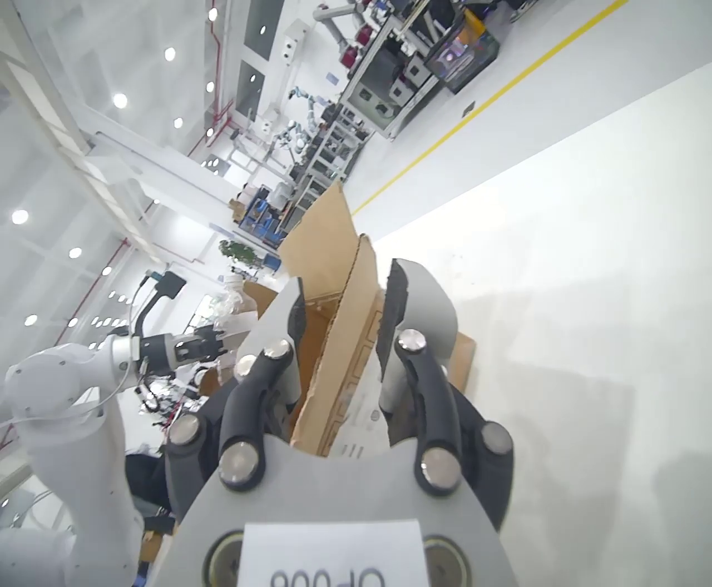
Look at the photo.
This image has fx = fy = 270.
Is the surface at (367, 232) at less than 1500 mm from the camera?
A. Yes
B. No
B
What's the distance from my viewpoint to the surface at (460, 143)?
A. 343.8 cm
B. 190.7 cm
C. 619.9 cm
B
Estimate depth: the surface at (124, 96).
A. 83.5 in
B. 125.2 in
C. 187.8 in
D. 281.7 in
C
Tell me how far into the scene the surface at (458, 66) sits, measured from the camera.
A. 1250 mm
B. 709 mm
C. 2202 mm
C
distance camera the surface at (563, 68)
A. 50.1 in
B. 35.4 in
A
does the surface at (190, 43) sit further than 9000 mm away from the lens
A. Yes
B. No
B
